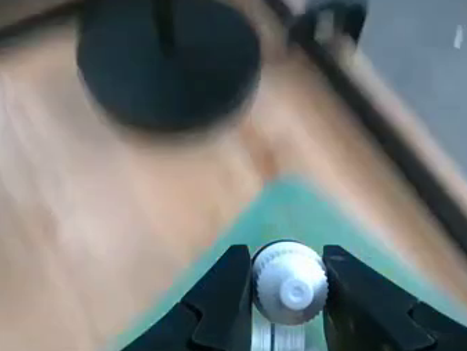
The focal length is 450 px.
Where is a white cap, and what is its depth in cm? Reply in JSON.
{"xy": [289, 268], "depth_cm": 8.9}
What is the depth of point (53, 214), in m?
0.333
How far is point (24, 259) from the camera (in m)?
0.319
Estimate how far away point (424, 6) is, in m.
1.558
